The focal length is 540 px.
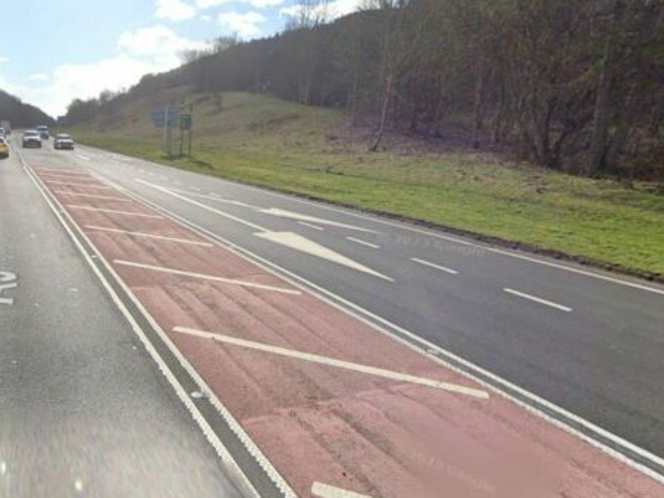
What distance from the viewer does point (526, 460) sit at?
422 cm

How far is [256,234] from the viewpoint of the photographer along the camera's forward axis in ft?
43.0

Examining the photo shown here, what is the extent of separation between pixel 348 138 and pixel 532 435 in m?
45.4

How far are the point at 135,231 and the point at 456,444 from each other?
10.2 metres

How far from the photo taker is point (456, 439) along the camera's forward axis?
4.43 meters

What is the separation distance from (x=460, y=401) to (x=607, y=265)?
308 inches

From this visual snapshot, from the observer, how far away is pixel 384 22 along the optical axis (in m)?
39.1

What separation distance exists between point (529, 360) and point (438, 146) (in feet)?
125

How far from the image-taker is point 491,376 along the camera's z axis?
18.9 ft

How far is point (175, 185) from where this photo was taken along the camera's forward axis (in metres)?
23.5

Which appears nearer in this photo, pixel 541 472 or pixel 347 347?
pixel 541 472

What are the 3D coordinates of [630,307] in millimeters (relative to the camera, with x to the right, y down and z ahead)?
(4622, 911, 8740)

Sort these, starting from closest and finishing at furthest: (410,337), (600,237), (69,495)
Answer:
(69,495), (410,337), (600,237)

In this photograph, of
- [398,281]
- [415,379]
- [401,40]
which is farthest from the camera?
[401,40]

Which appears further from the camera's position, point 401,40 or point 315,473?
point 401,40

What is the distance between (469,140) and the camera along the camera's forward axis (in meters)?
45.9

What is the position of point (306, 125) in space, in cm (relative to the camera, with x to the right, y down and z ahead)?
(-296, -1397, 6098)

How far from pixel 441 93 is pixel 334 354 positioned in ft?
151

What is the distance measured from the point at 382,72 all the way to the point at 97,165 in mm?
21694

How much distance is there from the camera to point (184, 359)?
5626 millimetres

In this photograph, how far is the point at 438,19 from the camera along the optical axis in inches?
1430

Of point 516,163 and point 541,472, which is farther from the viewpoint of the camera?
point 516,163

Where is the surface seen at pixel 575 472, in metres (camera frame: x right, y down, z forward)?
(1.78, 1.65, 4.13)
